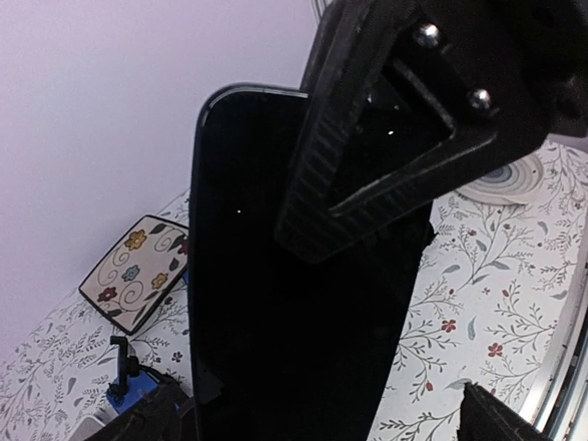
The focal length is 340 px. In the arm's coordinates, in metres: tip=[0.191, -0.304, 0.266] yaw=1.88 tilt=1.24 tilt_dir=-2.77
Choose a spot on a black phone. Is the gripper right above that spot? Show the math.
Black phone: pixel (295, 338)
Going straight down, the gripper lands at: (335, 434)
Offset right in the picture ≈ -0.007 m
Offset up in the picture ≈ 0.022 m
Picture right, in the arm's axes = (cos(yaw), sin(yaw)) = (cos(1.88), sin(1.88)) = (-0.304, 0.953)
Picture up, in the arm's axes = (-sin(yaw), cos(yaw)) = (-0.953, -0.304)
Move = offset right × picture right + offset up × picture up = -0.007 × (-0.304, 0.953) + 0.022 × (-0.953, -0.304) = (-0.019, -0.013) m
Goal = tip + move = (0.191, -0.304) + (-0.019, -0.013) = (0.172, -0.317) m
Distance to move = √((-0.019)² + (-0.013)²) = 0.023 m
Lined up (within 0.02 m)? 0.023 ≥ 0.02, so no
